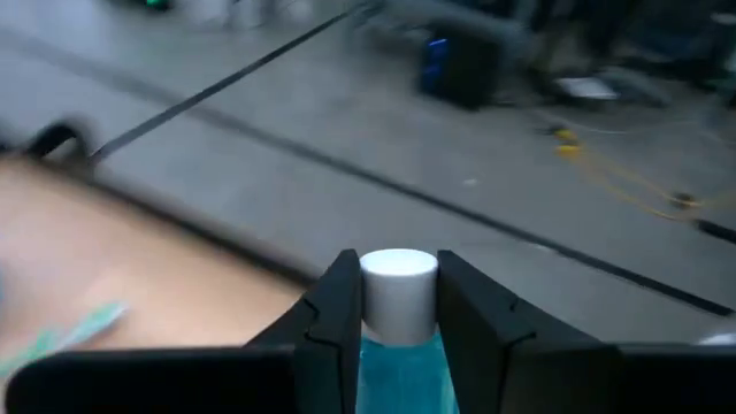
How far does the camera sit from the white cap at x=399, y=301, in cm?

9.0

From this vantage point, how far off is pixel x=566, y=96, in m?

2.931

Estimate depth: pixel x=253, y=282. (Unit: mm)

362

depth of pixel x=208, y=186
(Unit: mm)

1634

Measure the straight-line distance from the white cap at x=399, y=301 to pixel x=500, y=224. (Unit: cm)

183.2

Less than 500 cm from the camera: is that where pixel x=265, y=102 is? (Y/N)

Y

